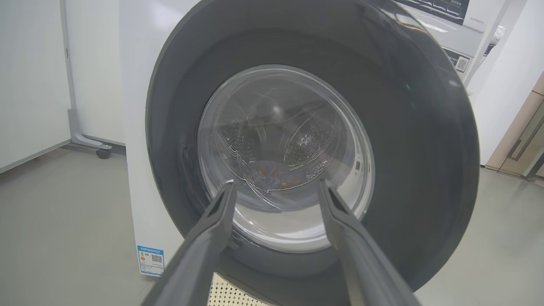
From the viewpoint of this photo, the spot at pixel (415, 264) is 22.0 cm away.
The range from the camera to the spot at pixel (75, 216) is 70.8 cm.
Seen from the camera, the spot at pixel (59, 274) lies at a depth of 52.7 cm.
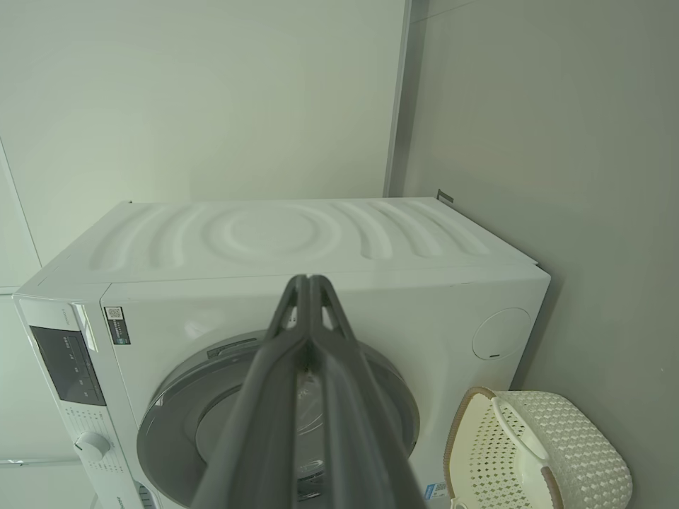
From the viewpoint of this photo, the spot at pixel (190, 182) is 99.9 cm away.
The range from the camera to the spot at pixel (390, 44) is 103.6 cm.
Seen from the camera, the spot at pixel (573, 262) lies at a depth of 55.1 cm.
